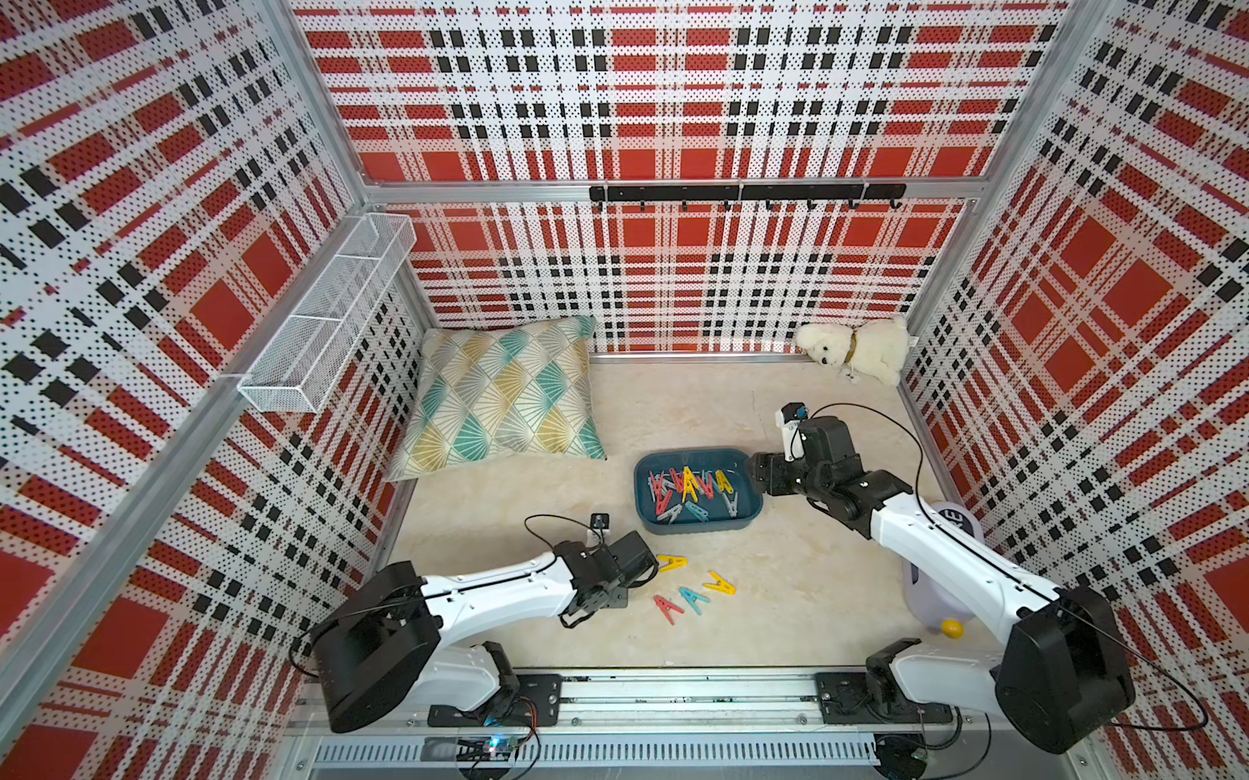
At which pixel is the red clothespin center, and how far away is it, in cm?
(666, 608), 84.5 cm
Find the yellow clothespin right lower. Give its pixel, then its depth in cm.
(723, 585), 86.0 cm
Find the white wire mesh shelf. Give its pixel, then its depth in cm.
(298, 368), 70.4 cm
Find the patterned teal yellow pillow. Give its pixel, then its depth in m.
(524, 390), 0.952 m
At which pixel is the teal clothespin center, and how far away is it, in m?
(691, 597), 0.851 m
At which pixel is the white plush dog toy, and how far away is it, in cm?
(877, 351), 116.0 cm
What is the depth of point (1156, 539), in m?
0.637
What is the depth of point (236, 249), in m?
0.656
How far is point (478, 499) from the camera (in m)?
0.996
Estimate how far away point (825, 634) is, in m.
0.826
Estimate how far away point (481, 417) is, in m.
0.924
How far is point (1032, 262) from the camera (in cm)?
84.3
